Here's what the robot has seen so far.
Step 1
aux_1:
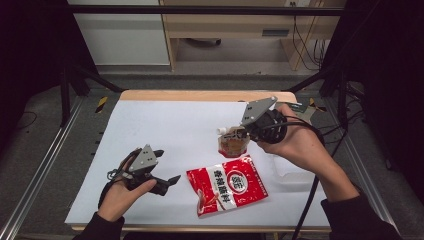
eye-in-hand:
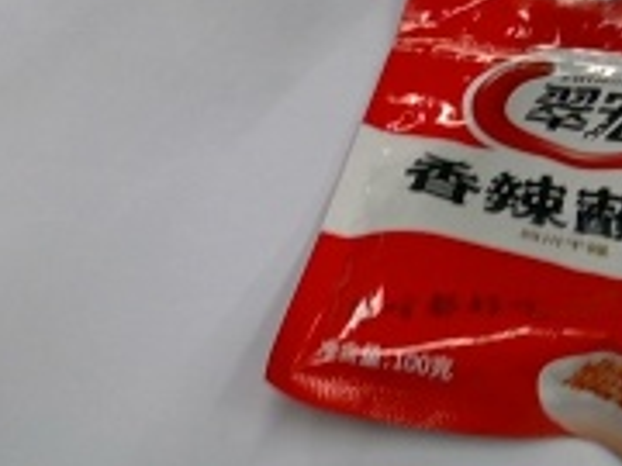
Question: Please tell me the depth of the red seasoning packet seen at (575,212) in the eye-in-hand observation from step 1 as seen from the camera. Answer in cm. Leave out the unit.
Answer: 26.1

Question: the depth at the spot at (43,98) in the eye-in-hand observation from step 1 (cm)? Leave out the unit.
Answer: 30.8

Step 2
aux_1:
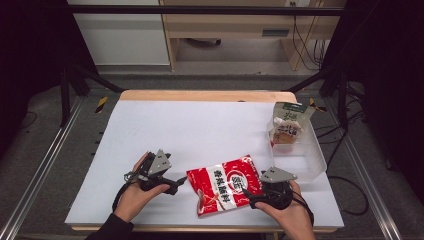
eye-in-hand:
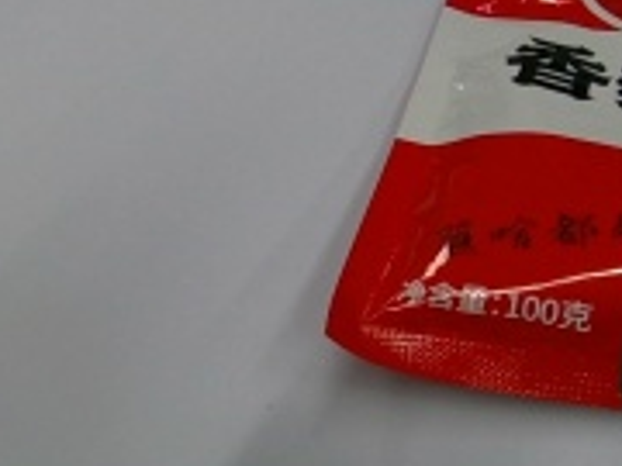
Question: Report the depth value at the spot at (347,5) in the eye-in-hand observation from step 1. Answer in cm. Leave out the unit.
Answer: 34.5

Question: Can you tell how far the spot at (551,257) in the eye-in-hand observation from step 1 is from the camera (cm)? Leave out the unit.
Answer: 23.8

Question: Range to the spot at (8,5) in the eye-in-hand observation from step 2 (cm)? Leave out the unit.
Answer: 25.2

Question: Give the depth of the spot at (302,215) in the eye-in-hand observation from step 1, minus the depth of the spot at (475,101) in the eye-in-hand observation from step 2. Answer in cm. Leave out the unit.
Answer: 6.7

